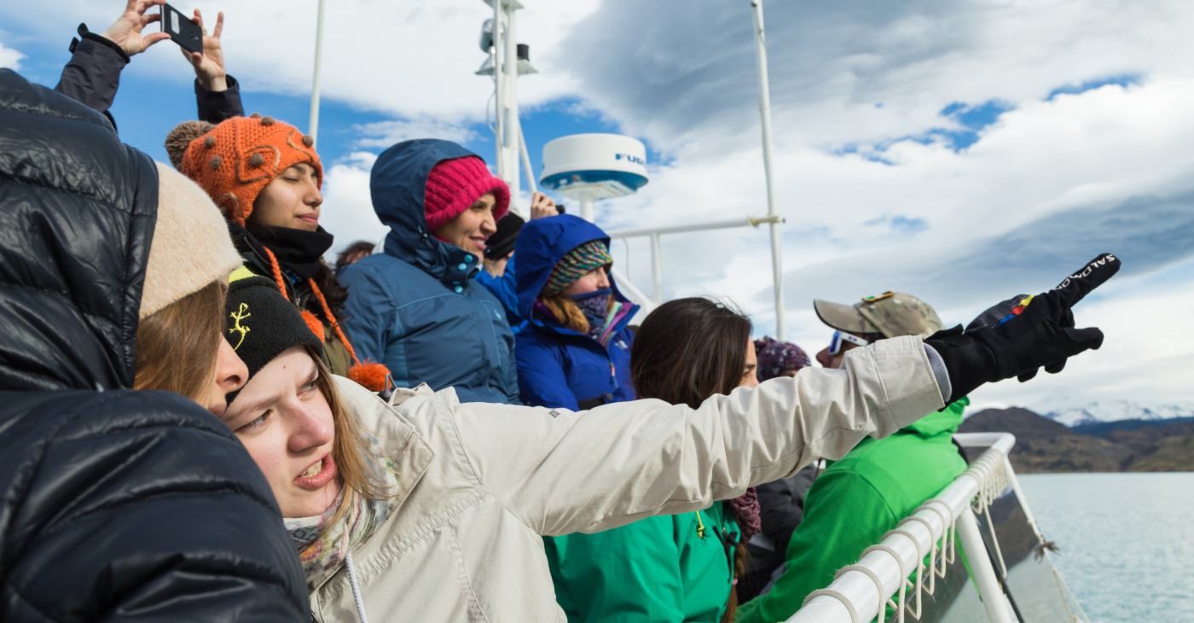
Can the hand, opened 0.1ft, get around the black glove? Write 1 for yes and 0 for no.
0
What does the orange knit hat with pom pom @ (239, 158) measure across? In feet, please. Leave out the unit.
0.7
Determine the length of the white radar dome @ (594, 165). In feet, please. Leave out the unit.
1.8
